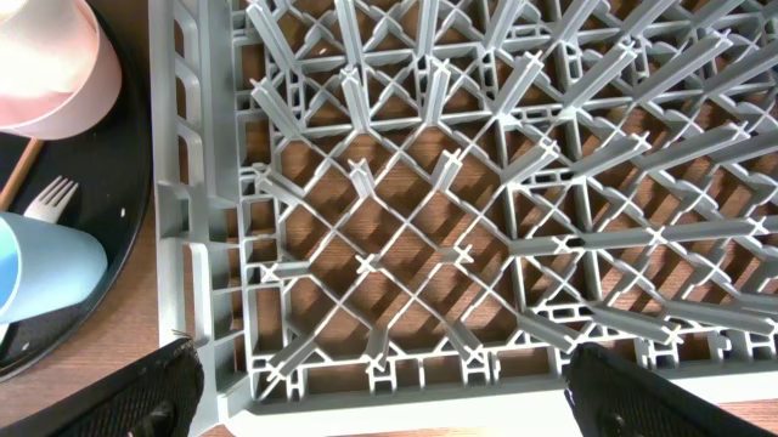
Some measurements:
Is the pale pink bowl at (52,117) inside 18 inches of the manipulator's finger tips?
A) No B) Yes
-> B
